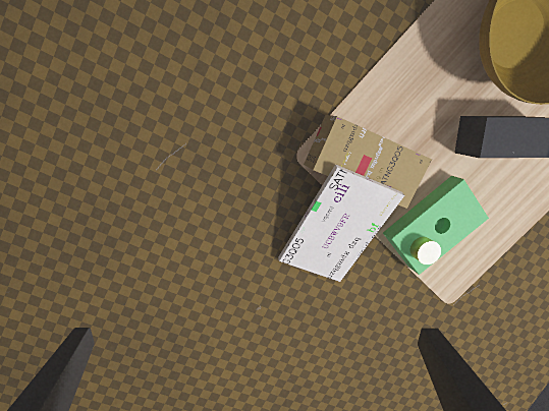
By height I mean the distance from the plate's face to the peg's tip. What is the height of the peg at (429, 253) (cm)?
1.4
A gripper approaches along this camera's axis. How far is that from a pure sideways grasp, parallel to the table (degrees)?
71
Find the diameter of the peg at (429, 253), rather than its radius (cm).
2.3
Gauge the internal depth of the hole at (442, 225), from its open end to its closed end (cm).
1.0
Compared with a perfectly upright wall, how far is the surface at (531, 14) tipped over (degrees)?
90
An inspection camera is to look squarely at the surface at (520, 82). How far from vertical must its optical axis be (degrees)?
44
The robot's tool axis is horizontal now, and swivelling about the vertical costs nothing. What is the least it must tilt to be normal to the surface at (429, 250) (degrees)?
90
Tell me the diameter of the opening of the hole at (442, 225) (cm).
1.6
